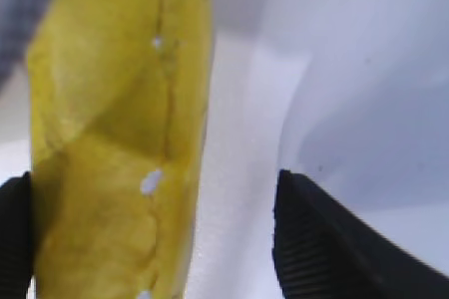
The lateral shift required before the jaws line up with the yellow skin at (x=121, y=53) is 0.6 cm to the left.
